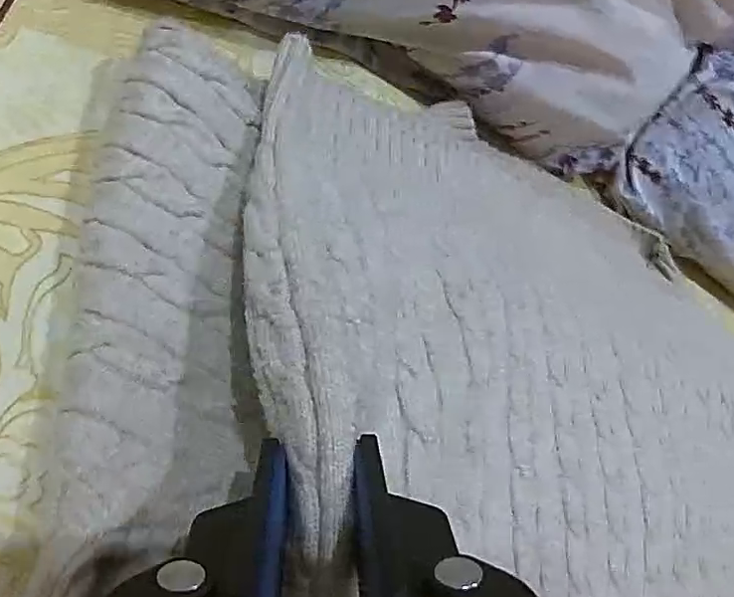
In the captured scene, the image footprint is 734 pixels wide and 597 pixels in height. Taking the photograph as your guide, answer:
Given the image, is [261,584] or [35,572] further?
[35,572]

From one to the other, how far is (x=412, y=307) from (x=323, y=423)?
0.073m

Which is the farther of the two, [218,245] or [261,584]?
[218,245]

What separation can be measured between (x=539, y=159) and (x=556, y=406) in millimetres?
182

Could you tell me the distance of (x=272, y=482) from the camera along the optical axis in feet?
0.329

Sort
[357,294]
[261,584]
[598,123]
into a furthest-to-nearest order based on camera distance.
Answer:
[598,123]
[357,294]
[261,584]

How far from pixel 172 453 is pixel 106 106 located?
0.117m

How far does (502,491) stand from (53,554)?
0.119 metres

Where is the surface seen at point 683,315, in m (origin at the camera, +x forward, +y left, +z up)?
(0.349, -0.200, -0.010)

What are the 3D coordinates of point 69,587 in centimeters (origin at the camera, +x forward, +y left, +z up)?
(10.1, 5.8, -5.7)

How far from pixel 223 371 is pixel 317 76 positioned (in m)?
0.135

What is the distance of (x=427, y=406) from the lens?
0.164 metres

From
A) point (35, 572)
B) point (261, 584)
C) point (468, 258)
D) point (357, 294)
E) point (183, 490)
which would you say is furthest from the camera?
point (468, 258)

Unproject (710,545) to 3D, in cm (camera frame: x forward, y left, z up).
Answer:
(22.1, -15.1, -10.6)

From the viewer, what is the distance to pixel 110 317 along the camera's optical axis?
136 mm

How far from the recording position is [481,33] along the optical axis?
0.816ft

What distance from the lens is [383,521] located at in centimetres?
9.0

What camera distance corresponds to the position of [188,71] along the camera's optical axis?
6.85 inches

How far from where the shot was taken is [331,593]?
10.4cm

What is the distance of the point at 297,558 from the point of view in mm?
102

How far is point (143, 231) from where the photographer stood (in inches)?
5.85
